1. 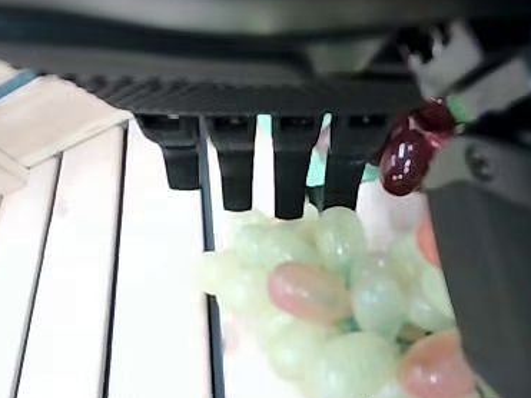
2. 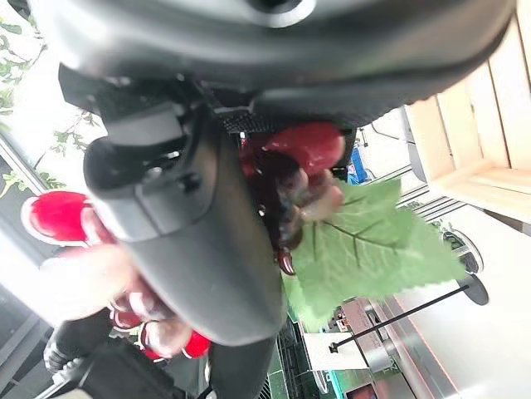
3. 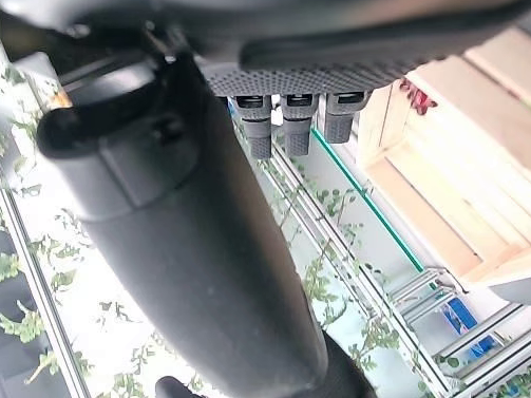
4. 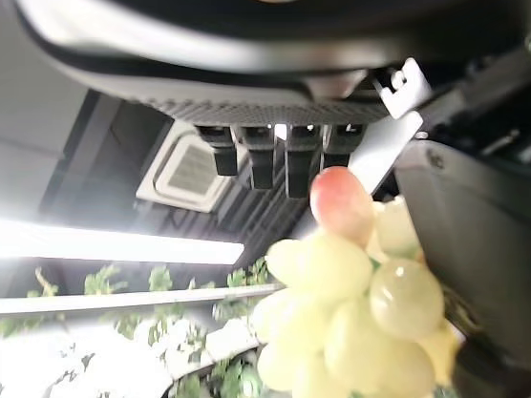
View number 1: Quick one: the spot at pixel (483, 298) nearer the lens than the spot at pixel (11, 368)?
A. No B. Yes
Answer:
B
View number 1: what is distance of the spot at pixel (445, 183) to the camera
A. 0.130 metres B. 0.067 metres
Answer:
B
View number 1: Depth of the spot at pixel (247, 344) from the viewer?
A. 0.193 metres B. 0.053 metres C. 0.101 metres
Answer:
A
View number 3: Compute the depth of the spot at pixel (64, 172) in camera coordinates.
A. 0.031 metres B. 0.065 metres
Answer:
B
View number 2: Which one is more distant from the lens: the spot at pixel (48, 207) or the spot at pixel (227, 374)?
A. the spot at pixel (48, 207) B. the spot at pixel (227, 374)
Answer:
B
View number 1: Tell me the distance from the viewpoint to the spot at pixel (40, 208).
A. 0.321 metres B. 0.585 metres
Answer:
A
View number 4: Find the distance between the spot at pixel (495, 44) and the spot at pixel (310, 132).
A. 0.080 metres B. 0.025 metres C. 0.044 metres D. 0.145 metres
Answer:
A
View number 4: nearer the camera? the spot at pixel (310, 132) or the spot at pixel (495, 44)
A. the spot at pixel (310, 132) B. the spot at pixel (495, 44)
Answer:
B
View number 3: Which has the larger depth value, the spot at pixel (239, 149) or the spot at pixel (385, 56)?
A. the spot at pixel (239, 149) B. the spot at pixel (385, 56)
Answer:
A
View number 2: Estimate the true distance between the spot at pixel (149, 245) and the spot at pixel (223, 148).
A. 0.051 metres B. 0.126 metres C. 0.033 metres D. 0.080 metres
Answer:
C
